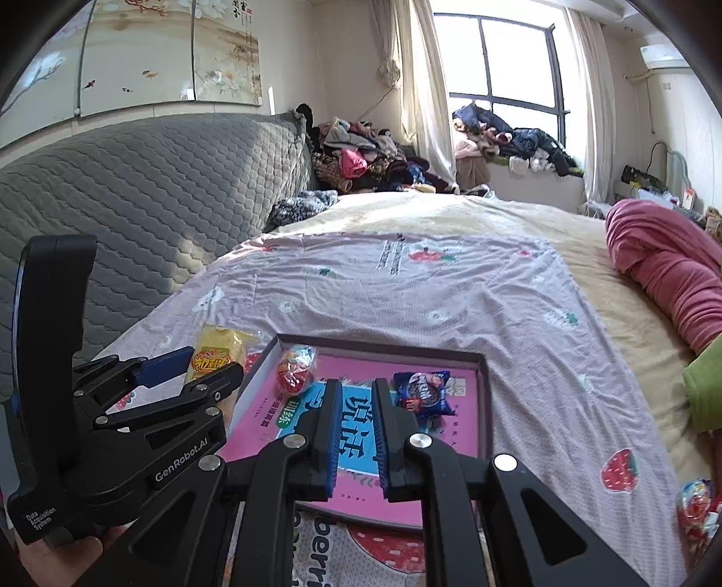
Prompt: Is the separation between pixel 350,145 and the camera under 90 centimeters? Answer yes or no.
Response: No

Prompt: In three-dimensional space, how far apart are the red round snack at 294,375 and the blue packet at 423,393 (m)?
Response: The distance is about 0.152 meters.

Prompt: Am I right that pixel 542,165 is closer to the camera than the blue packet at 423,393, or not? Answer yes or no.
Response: No

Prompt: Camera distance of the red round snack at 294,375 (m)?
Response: Roughly 0.322 meters.

